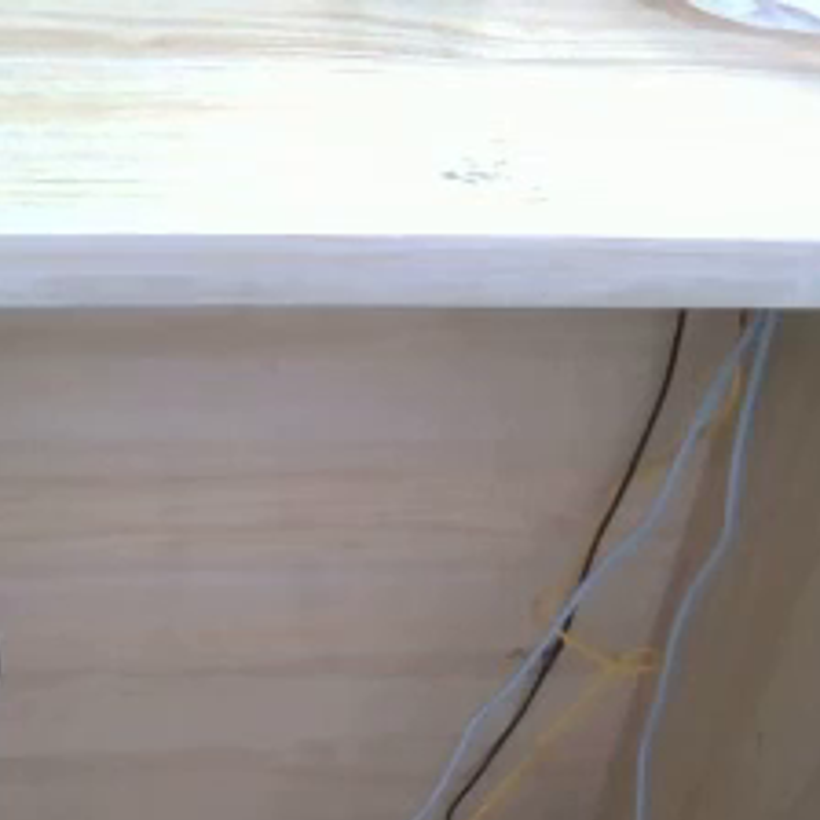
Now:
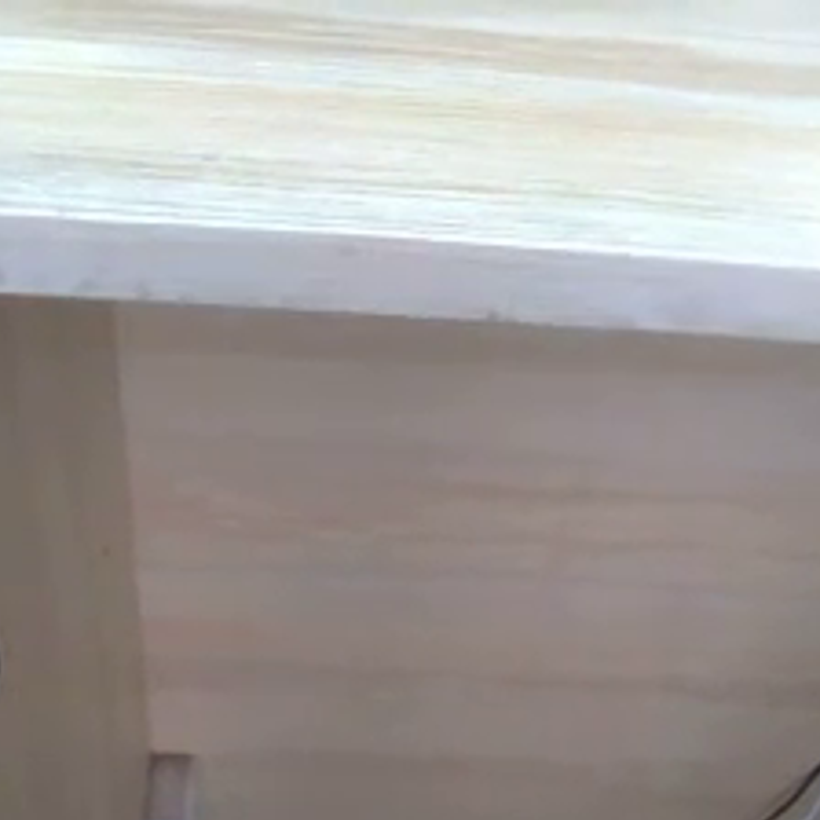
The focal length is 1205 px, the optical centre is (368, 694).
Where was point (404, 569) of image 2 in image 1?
[15, 566]
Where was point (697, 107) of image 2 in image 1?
out of view
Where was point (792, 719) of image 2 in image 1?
[459, 690]
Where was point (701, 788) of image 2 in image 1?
[390, 766]
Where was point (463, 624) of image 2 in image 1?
[94, 617]
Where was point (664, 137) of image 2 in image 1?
out of view
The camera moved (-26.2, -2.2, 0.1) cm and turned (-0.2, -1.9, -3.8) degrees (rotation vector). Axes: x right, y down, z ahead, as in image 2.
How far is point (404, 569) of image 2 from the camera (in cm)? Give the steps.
In image 1: (15, 566)
Lens distortion: small
Without the rotation = (15, 566) rotated by (0.2, 1.9, 3.8) degrees = (67, 541)
Parallax in x = 67 - 404 = -337 px
Pixels from centre = 67 - 368 = -301 px
Depth = (focal length * move right - pixels from centre * move ahead) / parallax = (1205 * (-26.2) - (-301) * 0.1) / (-337) = (-31571 - (-30.1)) / (-337) = -31540.9 / (-337) = 93.6 cm
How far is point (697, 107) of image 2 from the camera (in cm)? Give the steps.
In image 1: out of view, so can't triangulate
Depth by eye ~ 30.4 cm
